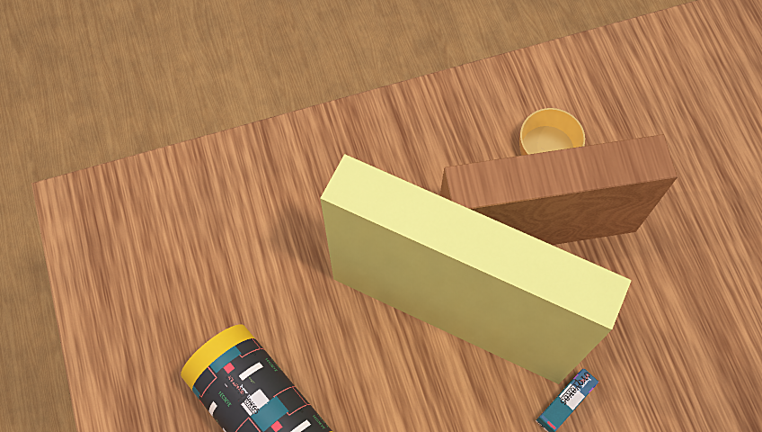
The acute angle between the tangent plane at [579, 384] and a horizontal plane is 0 deg.
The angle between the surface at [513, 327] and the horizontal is 90 deg.
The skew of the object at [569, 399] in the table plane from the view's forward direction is 44 deg.
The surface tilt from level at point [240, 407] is 20 deg.
